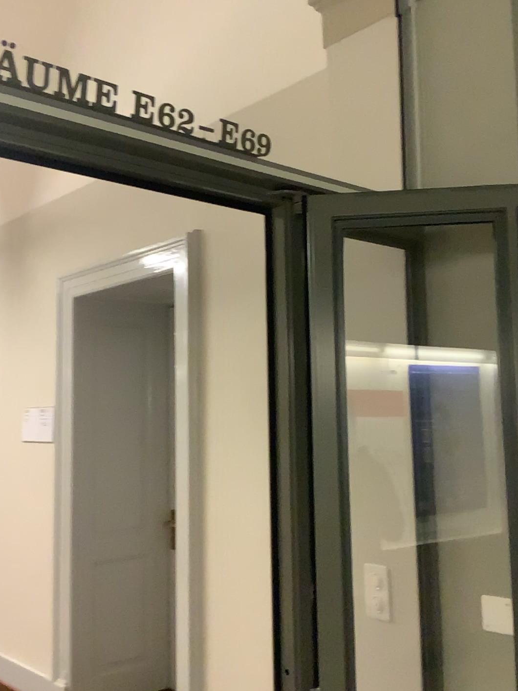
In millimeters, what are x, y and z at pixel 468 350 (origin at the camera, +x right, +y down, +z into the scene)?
(533, 13, 1969)

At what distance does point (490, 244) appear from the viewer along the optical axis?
75.1 inches

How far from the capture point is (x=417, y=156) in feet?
6.90

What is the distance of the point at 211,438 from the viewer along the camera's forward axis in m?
3.47

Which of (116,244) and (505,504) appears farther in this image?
(116,244)

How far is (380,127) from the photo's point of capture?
2.16 m

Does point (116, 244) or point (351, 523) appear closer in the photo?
point (351, 523)

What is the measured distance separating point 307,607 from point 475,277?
93cm

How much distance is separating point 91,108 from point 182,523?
239cm

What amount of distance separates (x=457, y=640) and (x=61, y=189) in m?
3.73

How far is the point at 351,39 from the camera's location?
2277 mm

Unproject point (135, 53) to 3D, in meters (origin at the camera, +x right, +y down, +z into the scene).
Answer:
(-0.67, -1.59, 4.23)

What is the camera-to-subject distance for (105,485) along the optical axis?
4562mm

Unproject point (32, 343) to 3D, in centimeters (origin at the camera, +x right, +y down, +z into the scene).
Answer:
(-137, -1, 474)

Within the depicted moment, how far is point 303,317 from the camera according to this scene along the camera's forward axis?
1641 millimetres

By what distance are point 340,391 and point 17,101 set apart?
80 cm

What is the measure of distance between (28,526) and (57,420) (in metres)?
0.71

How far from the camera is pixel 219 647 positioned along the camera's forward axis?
10.9 feet

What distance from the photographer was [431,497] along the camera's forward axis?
6.58ft

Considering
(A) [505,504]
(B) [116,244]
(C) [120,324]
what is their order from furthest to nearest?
(C) [120,324] → (B) [116,244] → (A) [505,504]

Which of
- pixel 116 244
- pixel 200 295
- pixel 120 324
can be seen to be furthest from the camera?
pixel 120 324

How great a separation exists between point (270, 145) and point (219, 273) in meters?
0.63

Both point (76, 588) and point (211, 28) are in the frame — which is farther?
point (76, 588)
